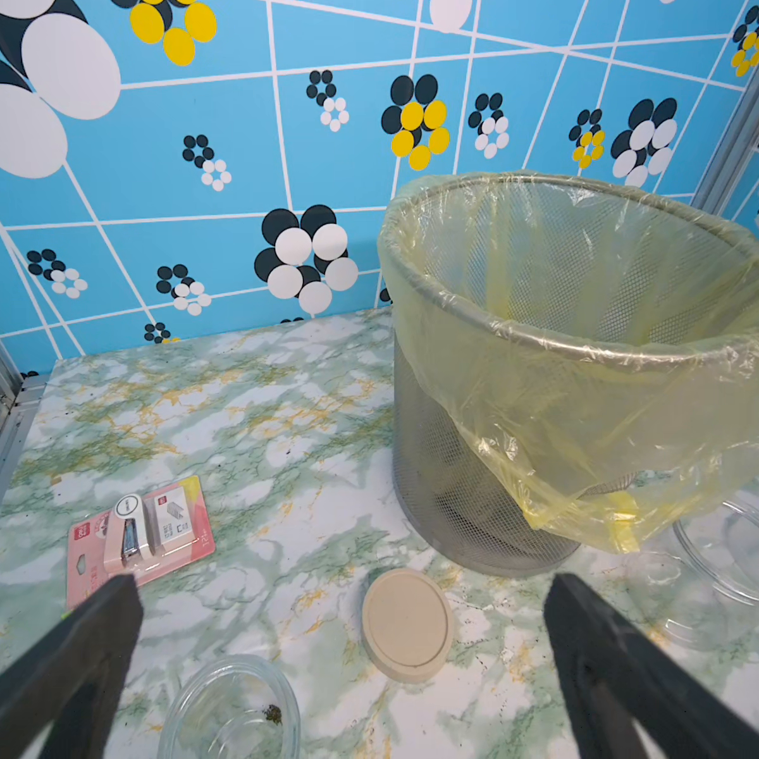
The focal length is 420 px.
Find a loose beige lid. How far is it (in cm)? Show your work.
Pixel: (405, 624)
Endpoints: (361, 625), (454, 625)
Span in pixels = 454 - 361 = 93 px
Real span ≈ 8.0 cm
Depth = focal length · real span / span in pixels = 420 · 8.0 / 93 = 36.1 cm
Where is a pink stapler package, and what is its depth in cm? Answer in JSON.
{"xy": [140, 535], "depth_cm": 41.4}
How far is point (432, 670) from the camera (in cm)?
34.3
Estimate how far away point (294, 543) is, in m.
0.439
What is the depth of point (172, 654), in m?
0.367
